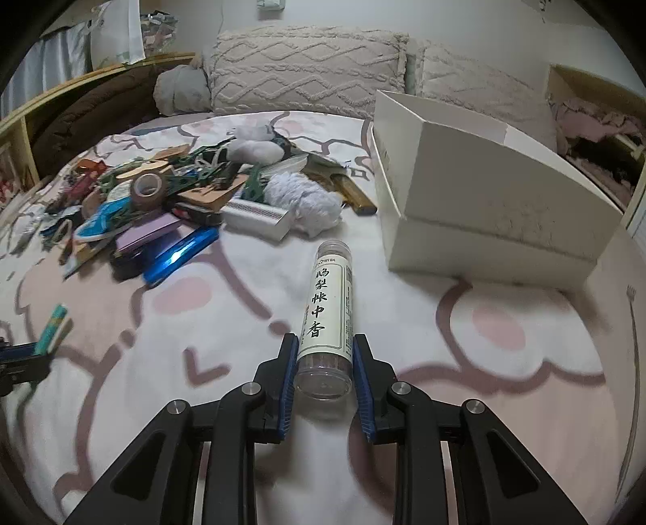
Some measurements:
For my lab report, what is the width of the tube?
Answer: 0.023 m
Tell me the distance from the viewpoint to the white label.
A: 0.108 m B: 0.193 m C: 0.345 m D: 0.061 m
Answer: A: 0.108 m
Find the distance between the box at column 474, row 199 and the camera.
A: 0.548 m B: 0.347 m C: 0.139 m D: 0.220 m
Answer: C: 0.139 m
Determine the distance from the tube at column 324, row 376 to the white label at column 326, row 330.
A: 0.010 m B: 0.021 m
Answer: B: 0.021 m
